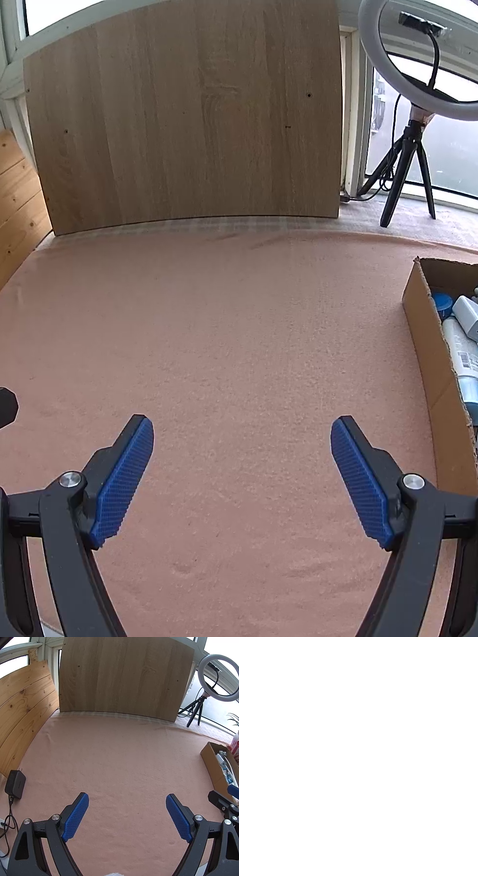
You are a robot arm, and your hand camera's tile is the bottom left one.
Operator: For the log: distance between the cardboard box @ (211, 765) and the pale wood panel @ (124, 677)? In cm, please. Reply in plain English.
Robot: The direct distance between the cardboard box @ (211, 765) and the pale wood panel @ (124, 677) works out to 46.7 centimetres.
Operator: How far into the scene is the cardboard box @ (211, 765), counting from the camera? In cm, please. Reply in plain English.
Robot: The camera's distance to the cardboard box @ (211, 765) comes out to 29.9 centimetres.
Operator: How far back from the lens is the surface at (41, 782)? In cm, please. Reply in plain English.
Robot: The estimated depth of the surface at (41, 782) from the camera is 23.4 centimetres.
